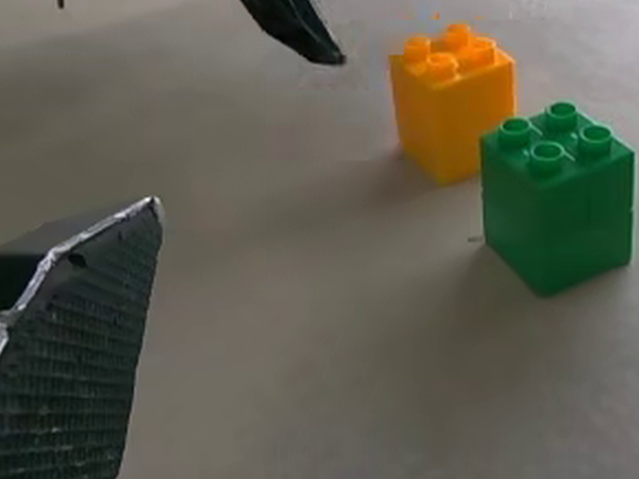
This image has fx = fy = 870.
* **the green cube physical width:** 0.042 m.
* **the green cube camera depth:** 0.231 m.
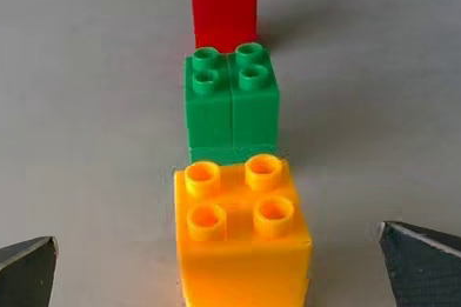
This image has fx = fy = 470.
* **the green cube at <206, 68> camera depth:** 0.162 m.
